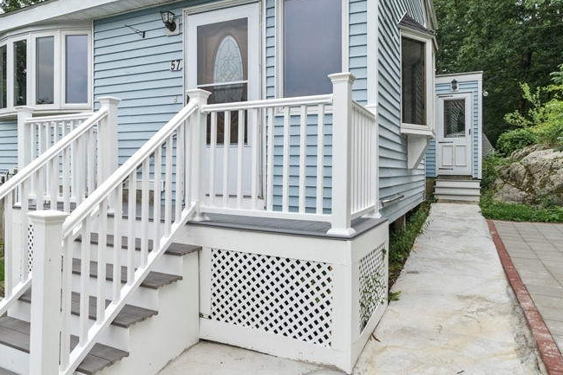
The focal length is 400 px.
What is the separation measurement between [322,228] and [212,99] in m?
2.20

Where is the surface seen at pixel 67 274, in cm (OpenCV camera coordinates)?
(-104, 42, 190)

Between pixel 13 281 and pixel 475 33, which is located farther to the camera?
pixel 475 33

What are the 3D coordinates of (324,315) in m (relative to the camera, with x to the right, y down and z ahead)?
(0.26, 0.82, 2.65)

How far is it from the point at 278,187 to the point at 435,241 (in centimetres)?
318

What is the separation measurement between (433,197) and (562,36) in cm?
984

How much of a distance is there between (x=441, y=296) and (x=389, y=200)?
1108 millimetres

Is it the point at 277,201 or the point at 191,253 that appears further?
the point at 277,201

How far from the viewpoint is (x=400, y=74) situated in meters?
4.92

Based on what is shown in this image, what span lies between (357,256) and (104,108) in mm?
2316

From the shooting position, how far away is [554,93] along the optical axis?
14.7 meters

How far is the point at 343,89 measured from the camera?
2.60 m

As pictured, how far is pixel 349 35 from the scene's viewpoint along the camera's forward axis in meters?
3.77

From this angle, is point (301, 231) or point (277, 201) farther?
point (277, 201)

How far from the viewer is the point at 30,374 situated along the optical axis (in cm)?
180

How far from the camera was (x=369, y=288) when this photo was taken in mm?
3085

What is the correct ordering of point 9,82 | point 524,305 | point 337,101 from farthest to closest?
point 9,82, point 524,305, point 337,101

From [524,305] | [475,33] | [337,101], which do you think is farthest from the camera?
[475,33]

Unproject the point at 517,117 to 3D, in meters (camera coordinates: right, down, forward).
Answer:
(7.37, -2.23, 13.19)

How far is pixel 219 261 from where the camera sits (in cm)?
289

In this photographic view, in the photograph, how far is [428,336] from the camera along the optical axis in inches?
123

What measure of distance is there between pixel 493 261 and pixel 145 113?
4584mm

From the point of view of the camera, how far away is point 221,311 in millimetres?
2898
